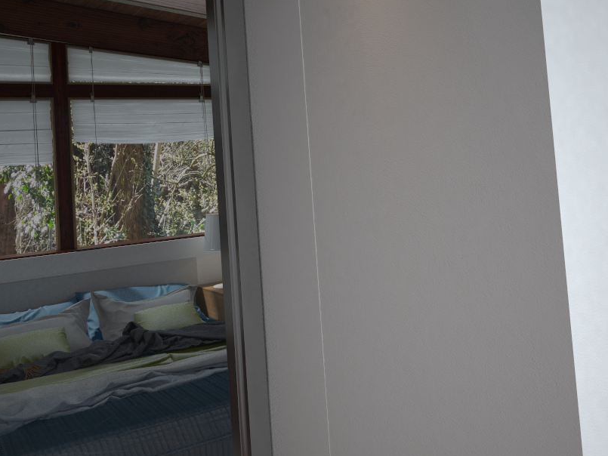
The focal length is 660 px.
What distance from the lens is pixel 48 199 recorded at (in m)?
5.16

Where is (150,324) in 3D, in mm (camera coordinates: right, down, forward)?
(-1033, 636, 4633)

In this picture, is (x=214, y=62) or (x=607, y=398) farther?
(x=214, y=62)

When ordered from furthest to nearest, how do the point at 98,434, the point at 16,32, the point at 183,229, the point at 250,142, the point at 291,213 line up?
the point at 183,229
the point at 16,32
the point at 98,434
the point at 250,142
the point at 291,213

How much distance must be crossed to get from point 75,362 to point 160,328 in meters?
0.78

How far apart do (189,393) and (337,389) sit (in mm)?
2464

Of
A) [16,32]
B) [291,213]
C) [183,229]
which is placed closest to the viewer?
[291,213]

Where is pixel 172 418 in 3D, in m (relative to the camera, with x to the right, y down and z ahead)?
(-0.60, 0.86, 3.22)

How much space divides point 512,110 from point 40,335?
13.4 feet

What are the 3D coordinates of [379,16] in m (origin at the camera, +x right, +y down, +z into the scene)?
(0.12, -0.33, 1.00)

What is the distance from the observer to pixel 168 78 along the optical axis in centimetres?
555

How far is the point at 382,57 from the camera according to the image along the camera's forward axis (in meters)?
1.00

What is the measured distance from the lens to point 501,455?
89cm

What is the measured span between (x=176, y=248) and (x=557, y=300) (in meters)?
4.96

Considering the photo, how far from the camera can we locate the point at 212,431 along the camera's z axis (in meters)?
3.20

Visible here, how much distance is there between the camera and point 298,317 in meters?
1.32

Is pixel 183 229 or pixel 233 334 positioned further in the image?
pixel 183 229

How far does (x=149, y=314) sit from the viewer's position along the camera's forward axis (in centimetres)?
470

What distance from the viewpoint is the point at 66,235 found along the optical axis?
5232 millimetres

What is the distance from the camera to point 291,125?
1.27m

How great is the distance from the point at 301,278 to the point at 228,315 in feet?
0.81

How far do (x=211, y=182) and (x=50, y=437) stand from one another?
304cm

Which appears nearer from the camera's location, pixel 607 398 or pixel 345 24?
pixel 607 398
